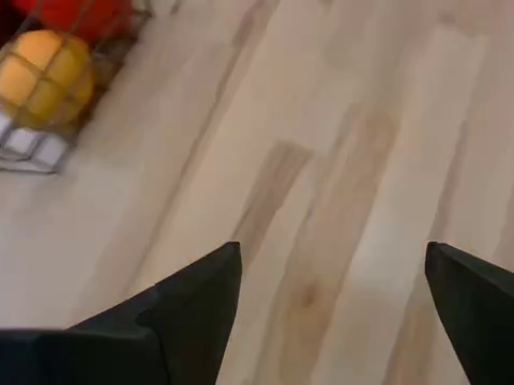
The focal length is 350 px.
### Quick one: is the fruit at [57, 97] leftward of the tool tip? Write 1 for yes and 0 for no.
1

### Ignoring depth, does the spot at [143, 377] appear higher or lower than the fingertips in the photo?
In the photo, the spot at [143, 377] appears lower than the fingertips.

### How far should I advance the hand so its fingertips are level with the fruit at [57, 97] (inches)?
I'd say 6.0 inches.

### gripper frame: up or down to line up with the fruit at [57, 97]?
You'd move up.

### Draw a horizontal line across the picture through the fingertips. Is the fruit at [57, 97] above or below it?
In the picture, the fruit at [57, 97] is above the fingertips.

